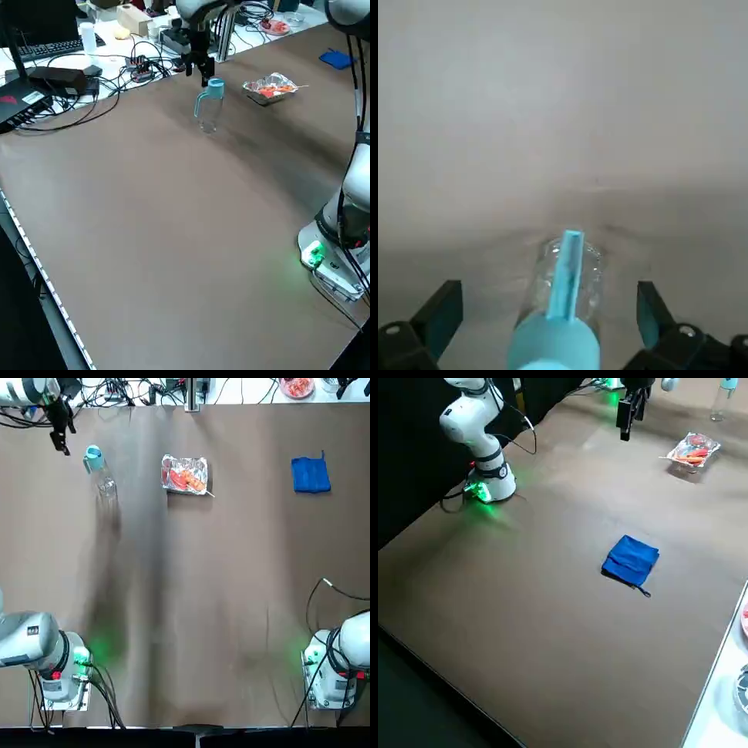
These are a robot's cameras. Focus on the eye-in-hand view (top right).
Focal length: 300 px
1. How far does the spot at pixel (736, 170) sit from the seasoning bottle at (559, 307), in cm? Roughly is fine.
That's roughly 26 centimetres.
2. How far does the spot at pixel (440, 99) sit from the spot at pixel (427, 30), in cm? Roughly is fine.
That's roughly 8 centimetres.
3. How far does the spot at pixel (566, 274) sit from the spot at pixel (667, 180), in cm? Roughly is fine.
That's roughly 18 centimetres.
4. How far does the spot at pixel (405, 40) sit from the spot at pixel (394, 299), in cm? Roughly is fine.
That's roughly 33 centimetres.
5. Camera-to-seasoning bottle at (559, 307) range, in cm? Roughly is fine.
Close to 22 centimetres.
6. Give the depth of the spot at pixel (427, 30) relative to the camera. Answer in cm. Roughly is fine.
Its depth is about 35 centimetres.
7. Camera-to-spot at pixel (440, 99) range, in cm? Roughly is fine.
It's about 36 centimetres away.
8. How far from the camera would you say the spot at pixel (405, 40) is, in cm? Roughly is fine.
Close to 35 centimetres.
